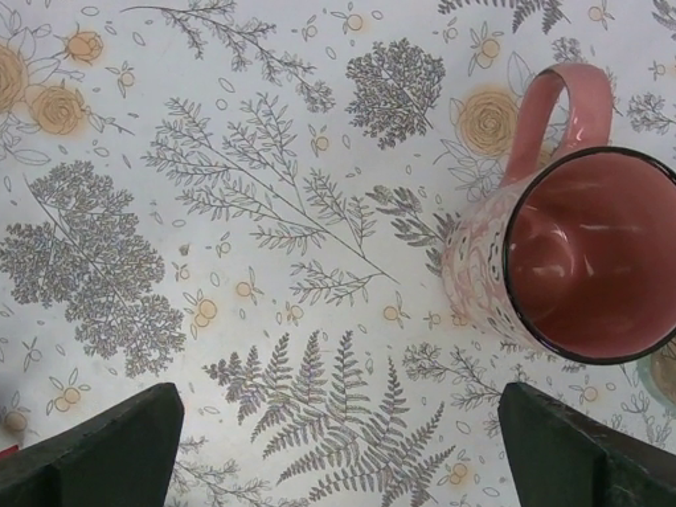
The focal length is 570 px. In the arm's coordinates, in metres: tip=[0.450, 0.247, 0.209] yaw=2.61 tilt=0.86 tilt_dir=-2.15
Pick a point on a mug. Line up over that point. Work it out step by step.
Mug: pixel (577, 252)
Spot straight below the gripper: (323, 349)
Error right in the image ≈ 0.148 m
Error up in the image ≈ 0.057 m
Image right, in the arm's axes = (cos(yaw), sin(yaw)) = (cos(2.61), sin(2.61)) = (-0.862, 0.507)
Image up, in the arm's axes = (-sin(yaw), cos(yaw)) = (-0.507, -0.862)
Move = error right × image right + error up × image up = 0.148 × (-0.862, 0.507) + 0.057 × (-0.507, -0.862) = (-0.156, 0.026) m
New position = tip + move = (0.450, 0.247) + (-0.156, 0.026) = (0.294, 0.273) m
Distance to move = √((-0.156)² + 0.026²) = 0.158 m
Lined up before the move (within 0.02 m)? 0.158 ≥ 0.02, so no
